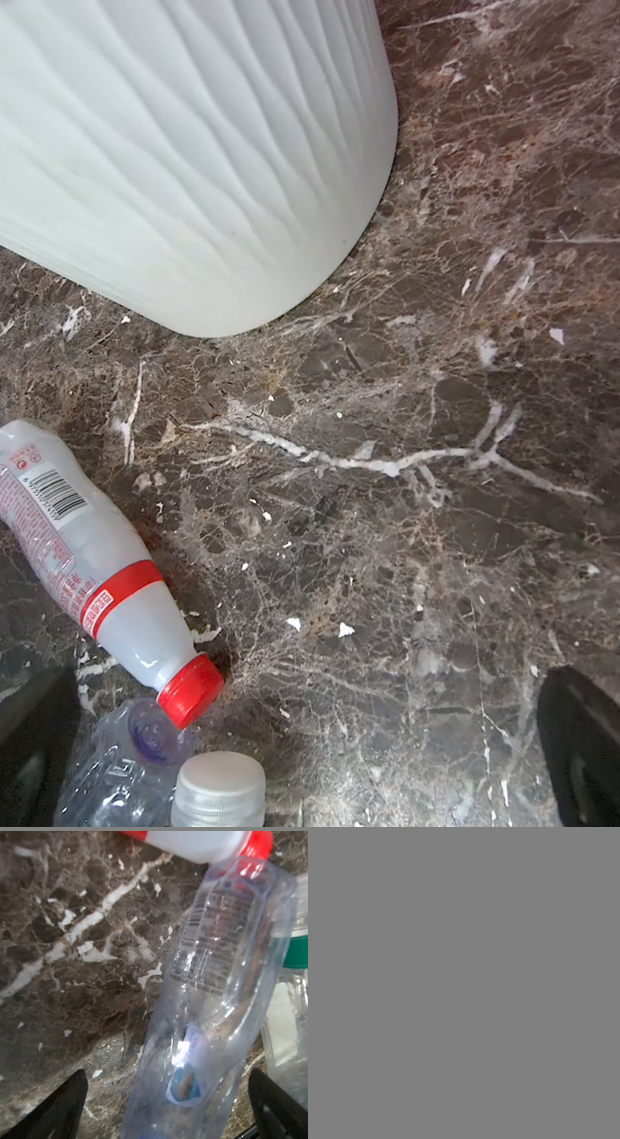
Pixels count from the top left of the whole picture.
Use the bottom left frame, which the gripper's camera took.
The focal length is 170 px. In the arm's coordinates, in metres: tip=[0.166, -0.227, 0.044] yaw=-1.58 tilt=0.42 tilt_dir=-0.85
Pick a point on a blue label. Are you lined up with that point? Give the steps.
Blue label: at (186, 1084)
Going straight down, the gripper lands at: (153, 1046)
Offset right in the image: about 0.003 m
Offset up in the image: about 0.010 m (as if seen from straight overhead; perspective puts the point's pixel below the landing spot)
Image right, in the arm's axes = (cos(yaw), sin(yaw)) = (cos(-1.58), sin(-1.58)) = (-0.009, -1.000)
Image up, in the arm's axes = (-sin(yaw), cos(yaw)) = (1.000, -0.009)
Move = offset right * image right + offset up * image up = 0.003 * (-0.009, -1.000) + 0.010 * (1.000, -0.009) = (0.010, -0.003) m
Target = tip + move = (0.166, -0.227) + (0.010, -0.003) = (0.176, -0.230) m
Distance to move = sqrt(0.010^2 + (-0.003)^2) = 0.010 m
Lined up (within 0.02 m)? 0.010 < 0.02, so yes
